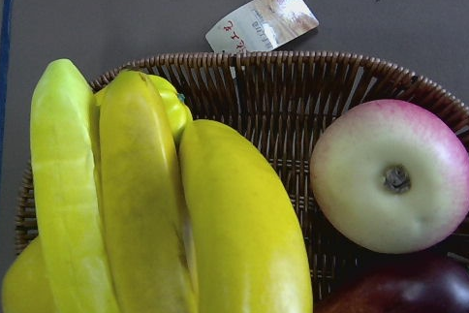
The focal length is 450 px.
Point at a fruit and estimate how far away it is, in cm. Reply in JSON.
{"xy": [392, 174], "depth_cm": 21.9}
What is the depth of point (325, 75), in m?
0.278
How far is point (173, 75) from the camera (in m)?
0.295
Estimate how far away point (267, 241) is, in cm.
14.7
